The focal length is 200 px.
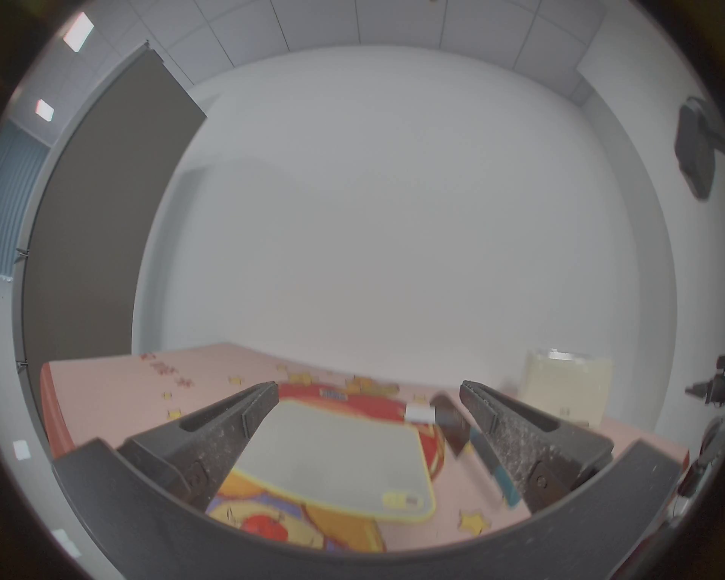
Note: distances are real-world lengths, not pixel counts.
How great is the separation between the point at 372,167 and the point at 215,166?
59.9 cm

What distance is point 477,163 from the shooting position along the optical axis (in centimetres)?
56.8

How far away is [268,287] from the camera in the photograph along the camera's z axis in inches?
23.80

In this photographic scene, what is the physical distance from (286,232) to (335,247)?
0.165 metres

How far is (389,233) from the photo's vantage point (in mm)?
588

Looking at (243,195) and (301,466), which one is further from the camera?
(243,195)

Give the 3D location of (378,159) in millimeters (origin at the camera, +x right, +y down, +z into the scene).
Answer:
(42, -411, 575)

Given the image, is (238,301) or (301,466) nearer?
(301,466)

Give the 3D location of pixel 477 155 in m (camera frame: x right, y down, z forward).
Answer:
(0.391, -0.464, 0.566)

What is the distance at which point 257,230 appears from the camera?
59.6 centimetres

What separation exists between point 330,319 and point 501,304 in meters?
0.557

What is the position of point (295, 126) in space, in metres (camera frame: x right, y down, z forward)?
(-0.248, -0.569, 0.568)

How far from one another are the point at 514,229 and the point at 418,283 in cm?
39.5

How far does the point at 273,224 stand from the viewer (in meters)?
0.594

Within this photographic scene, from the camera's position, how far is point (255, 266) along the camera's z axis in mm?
602

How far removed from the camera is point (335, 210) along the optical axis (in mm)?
588

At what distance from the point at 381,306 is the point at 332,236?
0.850 ft

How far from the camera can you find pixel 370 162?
22.72 inches

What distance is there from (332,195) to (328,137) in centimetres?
22.0

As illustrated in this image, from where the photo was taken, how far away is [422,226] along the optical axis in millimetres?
585

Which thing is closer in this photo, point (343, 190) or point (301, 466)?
point (301, 466)
